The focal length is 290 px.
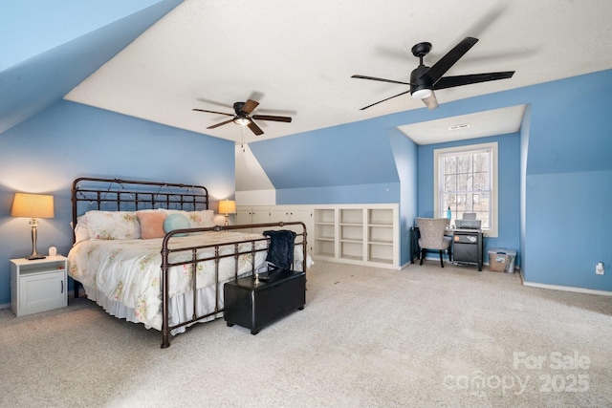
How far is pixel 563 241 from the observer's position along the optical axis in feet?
12.7

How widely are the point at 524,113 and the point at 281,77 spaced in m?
3.39

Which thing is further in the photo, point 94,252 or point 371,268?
point 371,268

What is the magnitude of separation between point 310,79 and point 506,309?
335 centimetres

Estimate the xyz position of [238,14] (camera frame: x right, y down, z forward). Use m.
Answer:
(-0.49, -1.38, 2.10)

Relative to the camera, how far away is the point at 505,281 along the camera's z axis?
4.34 meters

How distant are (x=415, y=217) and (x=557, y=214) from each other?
94.2 inches

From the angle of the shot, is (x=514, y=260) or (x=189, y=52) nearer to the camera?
(x=189, y=52)

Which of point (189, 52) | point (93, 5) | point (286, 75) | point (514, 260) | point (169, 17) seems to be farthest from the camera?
point (514, 260)

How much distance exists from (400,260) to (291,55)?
3.90 metres

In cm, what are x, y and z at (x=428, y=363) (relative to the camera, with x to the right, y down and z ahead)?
(90, 117, 212)

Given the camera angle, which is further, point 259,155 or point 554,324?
point 259,155

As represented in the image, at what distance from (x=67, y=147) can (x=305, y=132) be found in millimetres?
3529

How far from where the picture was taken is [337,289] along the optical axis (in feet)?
13.2

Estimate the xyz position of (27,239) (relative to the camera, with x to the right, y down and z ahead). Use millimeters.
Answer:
(-3319, 421, 3445)

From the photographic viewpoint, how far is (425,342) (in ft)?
8.03

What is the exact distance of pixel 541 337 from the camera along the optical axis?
99.2 inches

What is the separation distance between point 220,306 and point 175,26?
247 centimetres

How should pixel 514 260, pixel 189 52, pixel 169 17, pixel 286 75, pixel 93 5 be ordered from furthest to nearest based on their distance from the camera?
1. pixel 514 260
2. pixel 286 75
3. pixel 189 52
4. pixel 169 17
5. pixel 93 5

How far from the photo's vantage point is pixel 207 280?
2.71 meters

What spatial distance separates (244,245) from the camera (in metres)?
3.14

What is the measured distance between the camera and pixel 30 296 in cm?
309

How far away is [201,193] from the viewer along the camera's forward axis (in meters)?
5.28
